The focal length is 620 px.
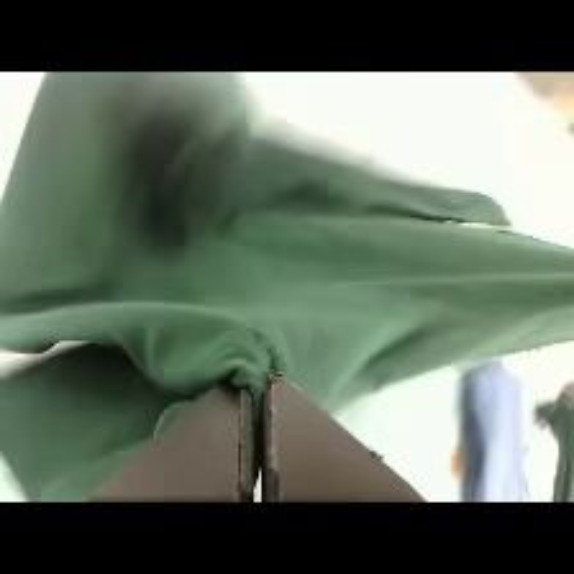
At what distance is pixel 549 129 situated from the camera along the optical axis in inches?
37.94

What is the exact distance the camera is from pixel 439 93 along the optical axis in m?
0.696

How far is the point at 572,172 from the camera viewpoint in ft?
3.394

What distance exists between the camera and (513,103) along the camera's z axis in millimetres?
857

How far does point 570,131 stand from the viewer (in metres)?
1.037

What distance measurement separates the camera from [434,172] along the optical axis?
68.4 centimetres

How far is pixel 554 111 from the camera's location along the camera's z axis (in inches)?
38.77

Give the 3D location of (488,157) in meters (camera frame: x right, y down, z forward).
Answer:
(0.284, -0.179, 0.791)

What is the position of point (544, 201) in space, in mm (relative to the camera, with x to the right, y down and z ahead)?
(423, -147, 940)

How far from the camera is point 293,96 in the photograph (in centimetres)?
50.8

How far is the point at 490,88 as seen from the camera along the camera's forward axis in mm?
801
